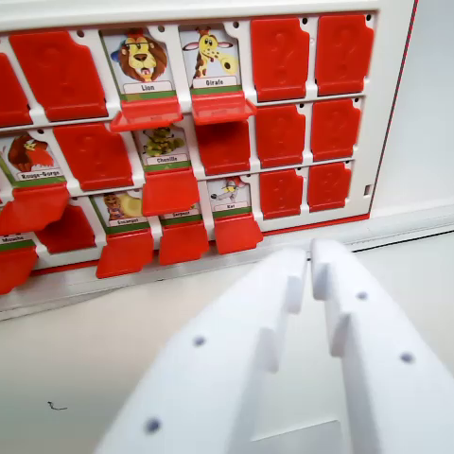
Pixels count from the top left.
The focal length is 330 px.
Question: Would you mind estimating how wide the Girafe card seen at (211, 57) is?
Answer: about 2.4 cm

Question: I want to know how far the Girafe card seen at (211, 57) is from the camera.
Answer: about 15.3 cm

